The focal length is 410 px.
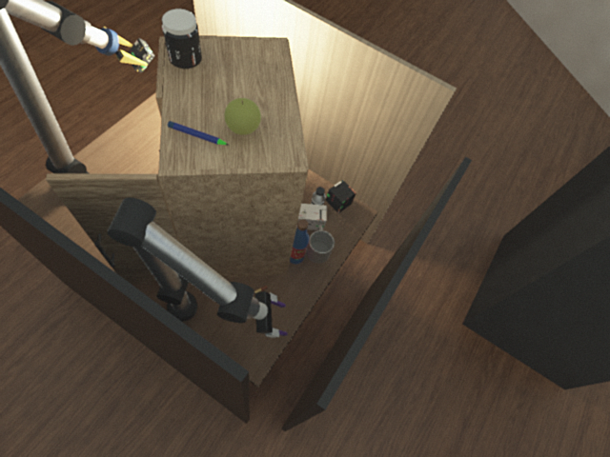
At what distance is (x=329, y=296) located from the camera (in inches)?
79.45

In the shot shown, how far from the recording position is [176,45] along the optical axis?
35.95 inches

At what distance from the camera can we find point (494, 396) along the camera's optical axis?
1883 millimetres

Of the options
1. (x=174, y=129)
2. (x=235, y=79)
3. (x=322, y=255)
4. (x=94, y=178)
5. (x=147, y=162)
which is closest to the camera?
(x=94, y=178)

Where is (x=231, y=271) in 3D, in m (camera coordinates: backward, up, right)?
(-1.310, -0.138, -0.235)

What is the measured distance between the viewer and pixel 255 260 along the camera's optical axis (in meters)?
1.25

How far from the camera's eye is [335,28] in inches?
52.50

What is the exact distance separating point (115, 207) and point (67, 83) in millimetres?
2028

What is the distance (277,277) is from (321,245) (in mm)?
196

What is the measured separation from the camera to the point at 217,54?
101.3 cm

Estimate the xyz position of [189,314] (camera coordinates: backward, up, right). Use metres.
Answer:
(-1.247, -0.261, -0.350)

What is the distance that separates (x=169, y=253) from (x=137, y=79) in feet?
6.90

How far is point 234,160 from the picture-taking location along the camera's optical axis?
2.851 feet

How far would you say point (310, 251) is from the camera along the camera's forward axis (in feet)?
4.51

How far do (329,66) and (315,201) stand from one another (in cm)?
48.2

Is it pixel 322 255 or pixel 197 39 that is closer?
pixel 197 39

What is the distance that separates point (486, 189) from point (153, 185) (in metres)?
2.13

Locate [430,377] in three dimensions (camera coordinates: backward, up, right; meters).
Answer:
(-1.890, -0.684, 0.574)

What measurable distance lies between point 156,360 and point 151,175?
122.2 centimetres

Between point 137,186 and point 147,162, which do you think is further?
point 147,162

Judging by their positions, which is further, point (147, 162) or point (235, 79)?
point (147, 162)

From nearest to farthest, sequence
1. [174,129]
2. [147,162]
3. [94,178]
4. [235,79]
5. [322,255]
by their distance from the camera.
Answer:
[94,178]
[174,129]
[235,79]
[322,255]
[147,162]

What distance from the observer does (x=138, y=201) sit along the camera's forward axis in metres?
0.80
